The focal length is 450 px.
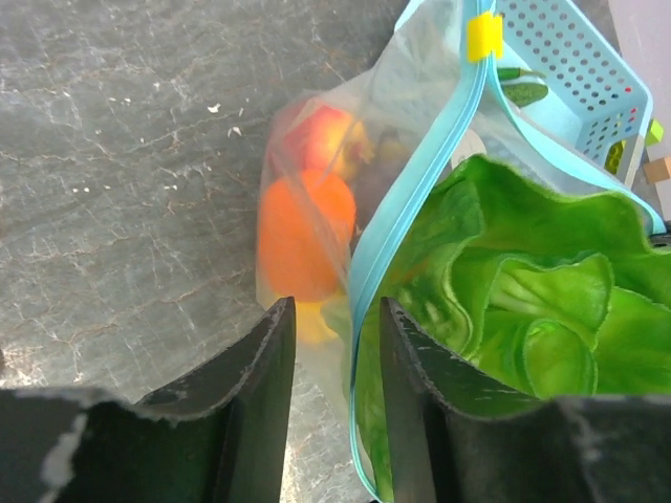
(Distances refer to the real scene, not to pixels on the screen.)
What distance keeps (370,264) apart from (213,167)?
0.260m

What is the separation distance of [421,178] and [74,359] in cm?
28.0

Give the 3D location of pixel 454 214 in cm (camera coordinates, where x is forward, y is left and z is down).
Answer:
(15.6, -4.1, -1.3)

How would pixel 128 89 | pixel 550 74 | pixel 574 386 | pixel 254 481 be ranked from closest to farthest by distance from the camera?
pixel 254 481, pixel 574 386, pixel 128 89, pixel 550 74

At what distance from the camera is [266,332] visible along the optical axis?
113 mm

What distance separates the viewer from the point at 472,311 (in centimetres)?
14.0

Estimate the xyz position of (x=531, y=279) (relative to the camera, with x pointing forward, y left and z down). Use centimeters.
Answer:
(14.5, -6.3, 0.9)

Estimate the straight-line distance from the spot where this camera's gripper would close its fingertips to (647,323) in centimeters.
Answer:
10.6

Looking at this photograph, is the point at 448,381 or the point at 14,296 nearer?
the point at 448,381

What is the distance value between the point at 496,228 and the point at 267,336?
0.311ft

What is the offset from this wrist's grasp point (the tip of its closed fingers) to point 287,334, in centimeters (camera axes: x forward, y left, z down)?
(-2.2, 1.4, 0.4)

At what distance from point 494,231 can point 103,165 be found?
292 millimetres

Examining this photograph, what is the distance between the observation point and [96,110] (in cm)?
33.9

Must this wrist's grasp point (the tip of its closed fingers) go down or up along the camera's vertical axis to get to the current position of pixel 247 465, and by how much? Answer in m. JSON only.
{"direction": "down", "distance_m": 0.017}

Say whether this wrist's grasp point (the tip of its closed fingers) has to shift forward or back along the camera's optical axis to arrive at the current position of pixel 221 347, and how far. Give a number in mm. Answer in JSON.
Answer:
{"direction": "forward", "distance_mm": 202}

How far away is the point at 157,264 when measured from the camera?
341 mm

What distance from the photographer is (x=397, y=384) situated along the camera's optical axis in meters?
0.107

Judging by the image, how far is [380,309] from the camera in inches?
6.06

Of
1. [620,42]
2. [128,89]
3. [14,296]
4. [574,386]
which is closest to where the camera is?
[574,386]

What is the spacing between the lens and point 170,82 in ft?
1.198

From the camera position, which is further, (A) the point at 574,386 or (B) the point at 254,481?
(A) the point at 574,386

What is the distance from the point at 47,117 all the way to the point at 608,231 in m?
0.356

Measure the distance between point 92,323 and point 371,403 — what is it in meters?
0.242

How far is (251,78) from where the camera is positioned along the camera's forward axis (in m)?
0.395

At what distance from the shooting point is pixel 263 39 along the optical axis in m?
0.405

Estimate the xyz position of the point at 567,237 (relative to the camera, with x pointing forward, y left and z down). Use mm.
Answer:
(156, -81, -5)

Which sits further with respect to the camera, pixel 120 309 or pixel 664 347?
pixel 120 309
